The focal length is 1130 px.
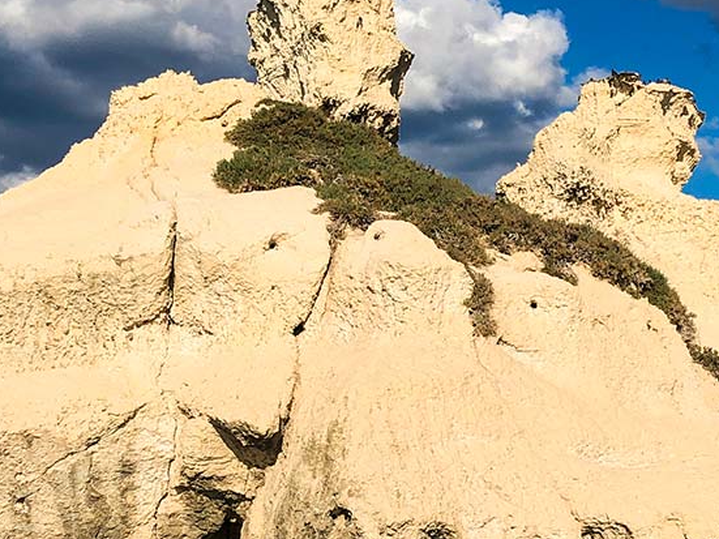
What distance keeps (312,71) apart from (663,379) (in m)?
12.1

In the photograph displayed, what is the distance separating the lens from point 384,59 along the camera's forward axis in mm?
29266

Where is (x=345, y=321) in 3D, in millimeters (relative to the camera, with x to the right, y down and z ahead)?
(-255, 911, 19676)

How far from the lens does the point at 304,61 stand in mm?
28596

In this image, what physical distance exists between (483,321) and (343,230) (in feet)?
10.6

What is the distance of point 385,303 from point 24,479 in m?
7.05

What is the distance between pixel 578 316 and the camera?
20578 mm

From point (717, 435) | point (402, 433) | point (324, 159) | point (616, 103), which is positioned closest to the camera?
point (402, 433)

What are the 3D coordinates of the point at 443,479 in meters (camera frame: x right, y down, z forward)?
(1.25, 3.15, 16.87)

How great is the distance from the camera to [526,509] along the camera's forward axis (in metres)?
17.2

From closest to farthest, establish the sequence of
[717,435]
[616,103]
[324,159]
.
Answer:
1. [717,435]
2. [324,159]
3. [616,103]

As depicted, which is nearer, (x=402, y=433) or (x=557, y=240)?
(x=402, y=433)

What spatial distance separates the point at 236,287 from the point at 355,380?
343 cm

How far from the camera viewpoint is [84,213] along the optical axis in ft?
73.8

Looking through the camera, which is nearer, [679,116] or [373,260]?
[373,260]

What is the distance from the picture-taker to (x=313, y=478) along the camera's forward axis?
17.4 meters

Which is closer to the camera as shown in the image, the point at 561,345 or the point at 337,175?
the point at 561,345

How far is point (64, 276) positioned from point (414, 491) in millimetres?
8191

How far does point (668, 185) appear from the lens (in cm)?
3881

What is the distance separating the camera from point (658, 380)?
21.0 meters

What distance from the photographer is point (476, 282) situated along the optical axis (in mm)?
20364

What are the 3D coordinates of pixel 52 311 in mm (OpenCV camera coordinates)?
(-5665, 770, 20774)

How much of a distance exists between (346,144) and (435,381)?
9.75m
